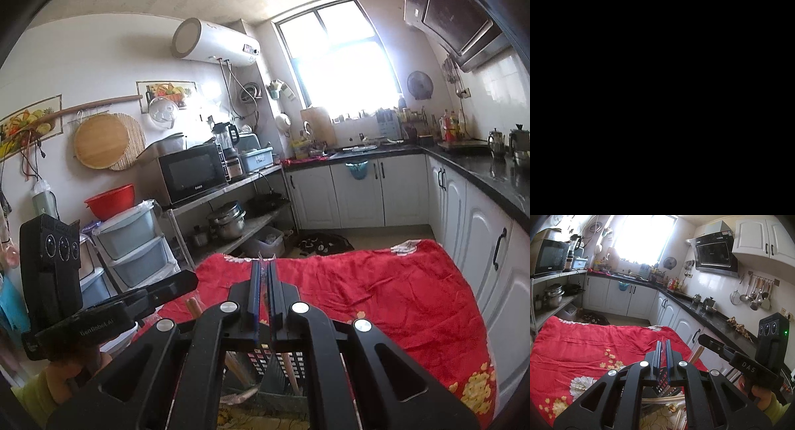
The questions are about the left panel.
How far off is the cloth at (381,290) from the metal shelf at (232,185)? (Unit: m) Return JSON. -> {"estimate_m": 1.085}
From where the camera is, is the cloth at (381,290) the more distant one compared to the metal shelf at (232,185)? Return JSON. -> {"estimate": false}
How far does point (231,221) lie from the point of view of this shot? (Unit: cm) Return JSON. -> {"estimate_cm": 130.3}
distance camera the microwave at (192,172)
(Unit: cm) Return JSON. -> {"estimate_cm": 105.3}
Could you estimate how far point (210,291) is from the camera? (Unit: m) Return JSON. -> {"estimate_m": 0.563}
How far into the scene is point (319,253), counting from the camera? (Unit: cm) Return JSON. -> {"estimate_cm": 165.7}
